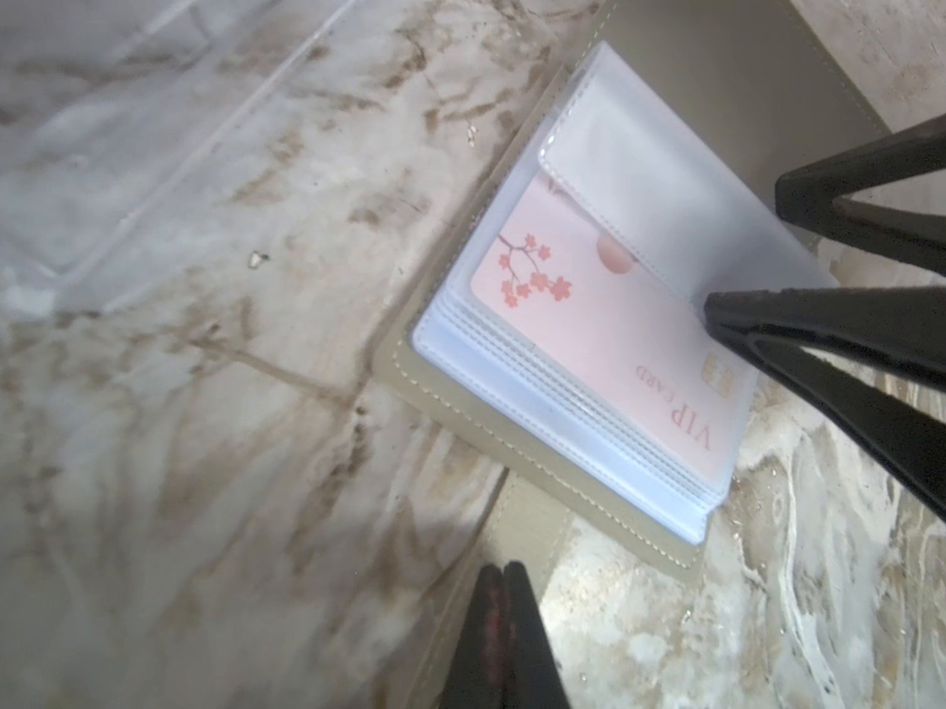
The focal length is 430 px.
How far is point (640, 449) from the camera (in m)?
0.110
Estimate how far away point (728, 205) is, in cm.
12.8
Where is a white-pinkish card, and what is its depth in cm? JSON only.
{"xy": [557, 276], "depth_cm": 10.7}
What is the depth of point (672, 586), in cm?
11.8
